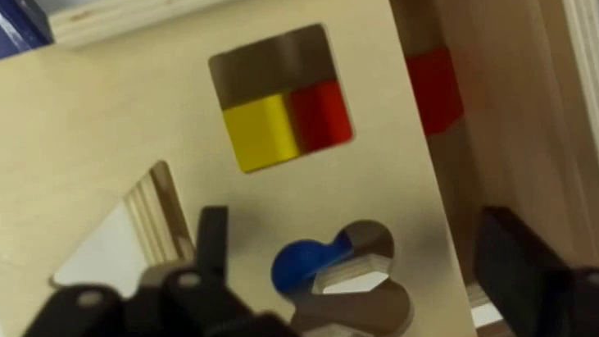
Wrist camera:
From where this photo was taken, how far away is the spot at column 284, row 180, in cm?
approx. 16.7 centimeters
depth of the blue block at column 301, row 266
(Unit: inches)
approx. 7.2 inches
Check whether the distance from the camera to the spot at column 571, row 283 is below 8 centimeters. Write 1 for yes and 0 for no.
0
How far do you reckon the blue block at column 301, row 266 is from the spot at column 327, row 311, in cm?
approx. 1.8 centimeters
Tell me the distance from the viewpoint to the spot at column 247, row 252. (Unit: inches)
approx. 6.6 inches
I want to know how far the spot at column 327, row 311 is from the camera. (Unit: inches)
approx. 7.4 inches
